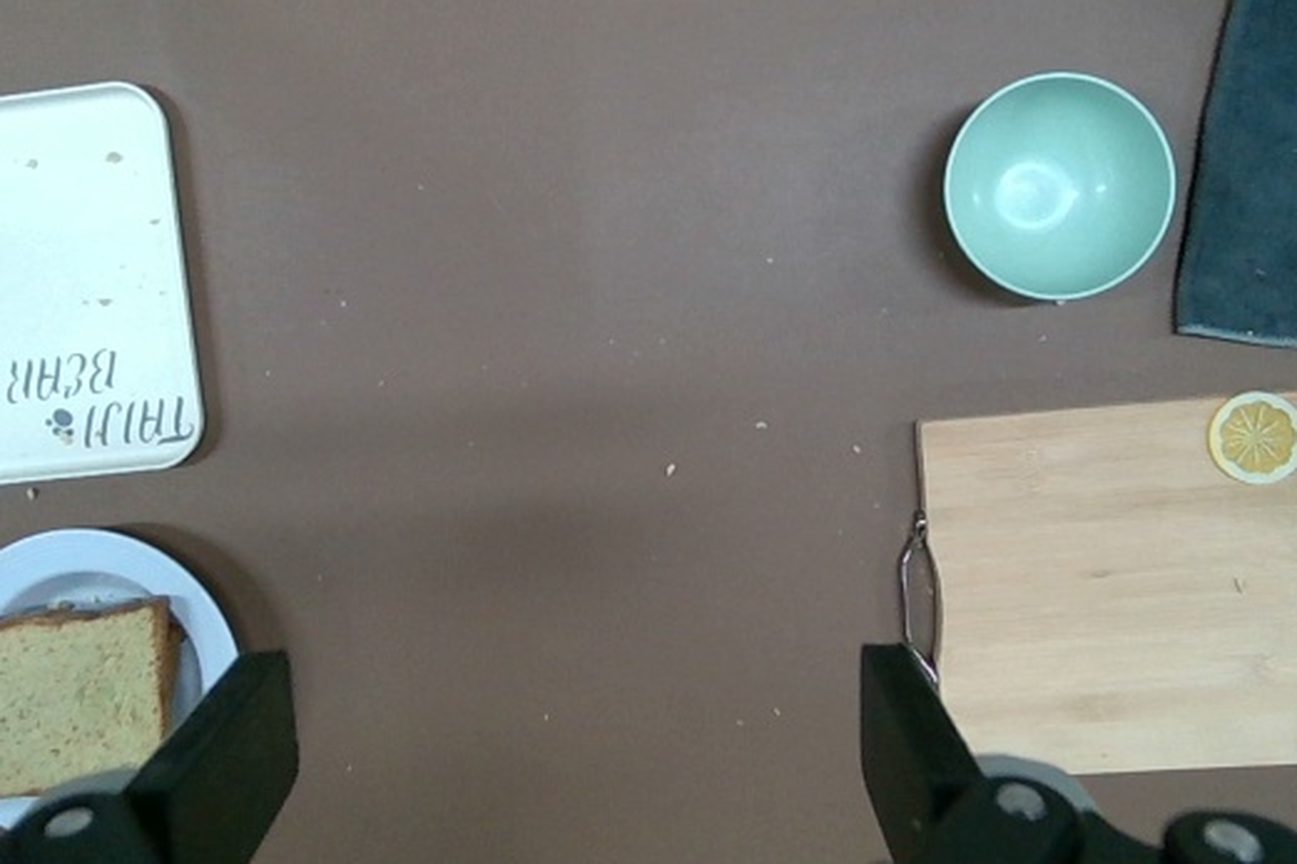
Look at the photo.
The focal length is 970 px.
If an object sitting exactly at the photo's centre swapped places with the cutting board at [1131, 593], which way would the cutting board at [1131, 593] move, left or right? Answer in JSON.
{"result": "left"}
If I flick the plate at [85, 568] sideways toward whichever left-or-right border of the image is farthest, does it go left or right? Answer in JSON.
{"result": "right"}
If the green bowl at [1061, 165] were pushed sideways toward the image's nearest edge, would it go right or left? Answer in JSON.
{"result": "right"}
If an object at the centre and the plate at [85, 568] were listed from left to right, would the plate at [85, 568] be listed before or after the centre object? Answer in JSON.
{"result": "before"}
